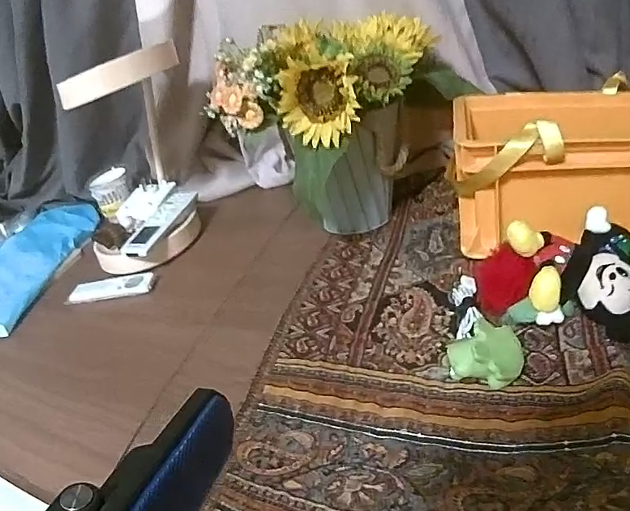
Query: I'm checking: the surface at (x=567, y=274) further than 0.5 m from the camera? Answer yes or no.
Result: no
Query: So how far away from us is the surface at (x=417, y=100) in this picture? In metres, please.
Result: roughly 0.662 m
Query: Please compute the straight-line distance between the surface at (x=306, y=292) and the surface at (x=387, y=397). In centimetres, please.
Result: roughly 18.7 cm
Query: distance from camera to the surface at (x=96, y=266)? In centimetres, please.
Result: roughly 74.5 cm
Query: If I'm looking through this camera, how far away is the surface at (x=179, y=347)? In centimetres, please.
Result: roughly 52.5 cm
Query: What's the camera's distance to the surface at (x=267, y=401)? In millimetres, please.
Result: roughly 426 mm
